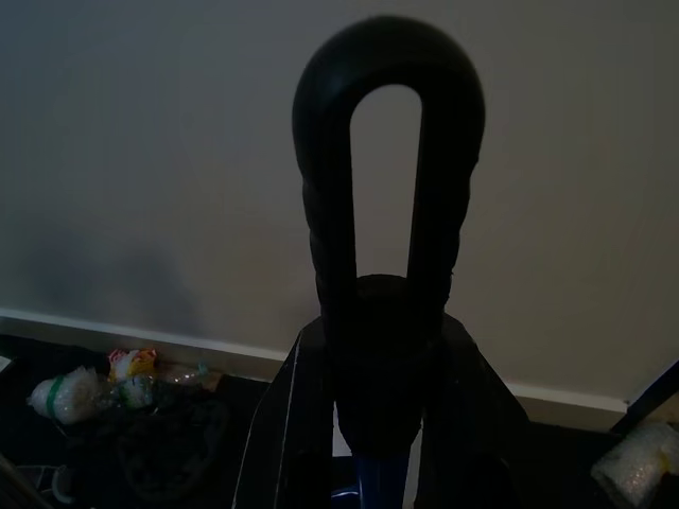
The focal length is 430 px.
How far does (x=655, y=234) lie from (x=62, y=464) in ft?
3.074

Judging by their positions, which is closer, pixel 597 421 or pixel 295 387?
pixel 295 387

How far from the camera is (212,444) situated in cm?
74.5

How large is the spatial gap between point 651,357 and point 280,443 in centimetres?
67.9

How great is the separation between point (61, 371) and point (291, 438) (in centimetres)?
100.7

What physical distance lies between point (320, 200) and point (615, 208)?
45.7 centimetres

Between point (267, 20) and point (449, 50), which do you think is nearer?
point (449, 50)

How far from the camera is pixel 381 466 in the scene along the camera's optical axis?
0.099m

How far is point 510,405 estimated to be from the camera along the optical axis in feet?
0.227

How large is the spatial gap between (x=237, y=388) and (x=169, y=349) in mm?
153

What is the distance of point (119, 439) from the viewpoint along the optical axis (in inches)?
29.32

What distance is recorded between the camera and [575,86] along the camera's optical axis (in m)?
0.352

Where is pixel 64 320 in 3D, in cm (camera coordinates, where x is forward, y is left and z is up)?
(86.3, 55.1, -14.6)

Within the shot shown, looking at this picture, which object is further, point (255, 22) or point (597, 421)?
point (597, 421)

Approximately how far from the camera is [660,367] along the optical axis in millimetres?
580

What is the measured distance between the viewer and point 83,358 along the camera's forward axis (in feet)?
2.930

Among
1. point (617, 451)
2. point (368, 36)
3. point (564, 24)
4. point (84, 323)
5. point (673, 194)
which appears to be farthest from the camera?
point (84, 323)

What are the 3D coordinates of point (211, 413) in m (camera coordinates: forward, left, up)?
(0.789, 0.232, -0.303)

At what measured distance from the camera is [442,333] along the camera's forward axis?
8.2cm

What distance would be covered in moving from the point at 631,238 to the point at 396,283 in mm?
466

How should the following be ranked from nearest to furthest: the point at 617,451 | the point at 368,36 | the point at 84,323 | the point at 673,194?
the point at 368,36 < the point at 673,194 < the point at 617,451 < the point at 84,323

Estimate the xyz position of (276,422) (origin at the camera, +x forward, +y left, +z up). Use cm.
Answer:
(6.7, 1.0, -2.7)

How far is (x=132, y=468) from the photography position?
28.36 inches
